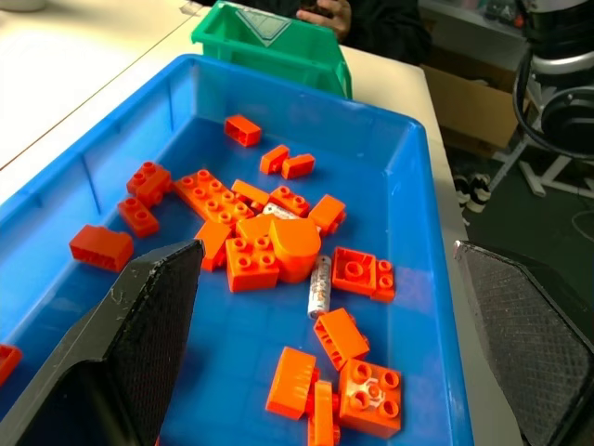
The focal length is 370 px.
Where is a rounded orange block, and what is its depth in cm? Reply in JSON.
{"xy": [295, 239], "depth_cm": 23.5}
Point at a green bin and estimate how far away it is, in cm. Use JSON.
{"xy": [288, 44], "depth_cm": 43.8}
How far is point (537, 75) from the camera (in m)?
0.290
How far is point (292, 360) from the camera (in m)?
0.195
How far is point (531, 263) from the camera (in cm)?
7.4
